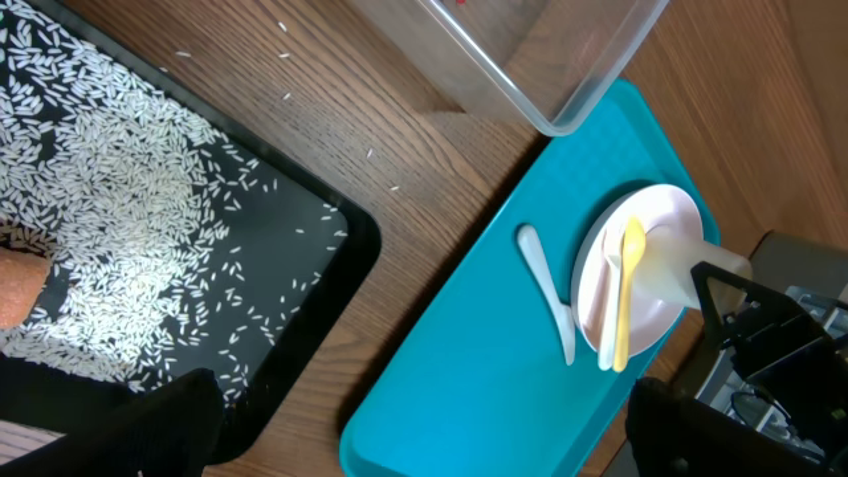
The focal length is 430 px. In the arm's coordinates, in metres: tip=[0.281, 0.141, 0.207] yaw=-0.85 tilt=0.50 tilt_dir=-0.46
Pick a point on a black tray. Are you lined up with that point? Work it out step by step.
Black tray: at (54, 402)
Going straight down, the gripper lands at: (276, 210)
Offset right in the picture ≈ -0.128 m
Offset up in the picture ≈ -0.093 m
Picture right, in the arm's axes = (cos(yaw), sin(yaw)) = (cos(-0.85), sin(-0.85)) = (0.660, -0.751)
Picture up, in the arm's axes = (-sin(yaw), cos(yaw)) = (0.751, 0.660)
Move = offset right · picture right + offset up · picture up = -0.128 · (0.660, -0.751) + (-0.093) · (0.751, 0.660) = (-0.154, 0.035) m
New position = tip + move = (0.281, 0.141) + (-0.154, 0.035) = (0.127, 0.176) m
Distance to move = √((-0.154)² + 0.035²) = 0.158 m
Lined up (within 0.02 m)? 0.158 ≥ 0.02, so no
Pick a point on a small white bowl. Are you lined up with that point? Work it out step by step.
Small white bowl: at (660, 204)
Going straight down, the gripper lands at: (276, 210)
Offset right in the picture ≈ 0.365 m
Offset up in the picture ≈ -0.024 m
Picture right, in the arm's axes = (cos(yaw), sin(yaw)) = (cos(-0.85), sin(-0.85)) = (0.660, -0.751)
Picture up, in the arm's axes = (-sin(yaw), cos(yaw)) = (0.751, 0.660)
Move = offset right · picture right + offset up · picture up = 0.365 · (0.660, -0.751) + (-0.024) · (0.751, 0.660) = (0.223, -0.290) m
New position = tip + move = (0.281, 0.141) + (0.223, -0.290) = (0.504, -0.149) m
Distance to move = √(0.223² + (-0.290)²) = 0.366 m
Lined up (within 0.02 m)? 0.366 ≥ 0.02, so no
